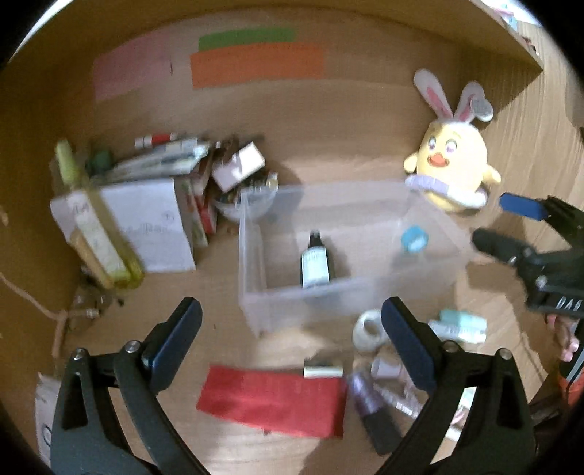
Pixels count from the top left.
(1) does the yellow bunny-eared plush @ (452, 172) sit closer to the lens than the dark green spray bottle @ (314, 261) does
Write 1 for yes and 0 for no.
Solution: 0
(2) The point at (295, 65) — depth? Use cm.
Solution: About 27.2 cm.
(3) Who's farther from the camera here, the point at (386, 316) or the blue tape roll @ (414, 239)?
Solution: The blue tape roll @ (414, 239).
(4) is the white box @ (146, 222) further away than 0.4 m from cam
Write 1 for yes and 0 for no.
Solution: 0
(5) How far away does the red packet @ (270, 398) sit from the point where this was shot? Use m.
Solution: About 0.150 m.
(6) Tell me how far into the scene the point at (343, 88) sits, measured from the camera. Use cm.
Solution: About 30.9 cm.
